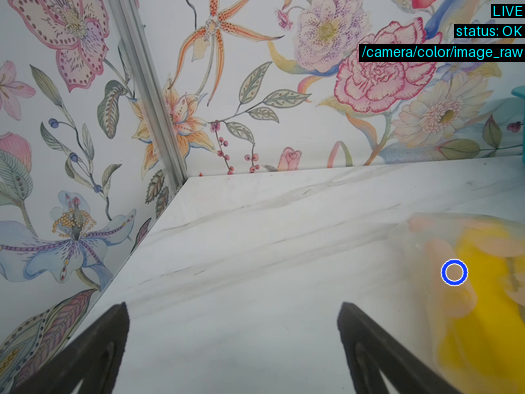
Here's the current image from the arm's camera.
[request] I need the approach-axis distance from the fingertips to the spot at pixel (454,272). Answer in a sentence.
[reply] I'd say 0.047 meters.
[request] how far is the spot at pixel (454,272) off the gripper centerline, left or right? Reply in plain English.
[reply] Roughly 0.149 meters to the right for the spot at pixel (454,272).
